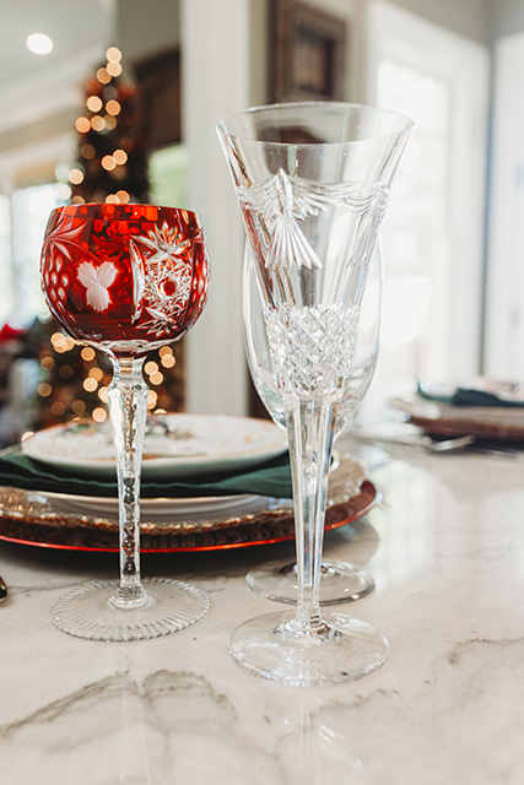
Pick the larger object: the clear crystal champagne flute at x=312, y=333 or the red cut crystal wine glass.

The clear crystal champagne flute.

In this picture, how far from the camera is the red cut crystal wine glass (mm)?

557 millimeters.

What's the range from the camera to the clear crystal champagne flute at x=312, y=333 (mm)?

534 millimeters.

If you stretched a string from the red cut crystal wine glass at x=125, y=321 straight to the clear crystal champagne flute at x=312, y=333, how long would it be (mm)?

94 millimeters.

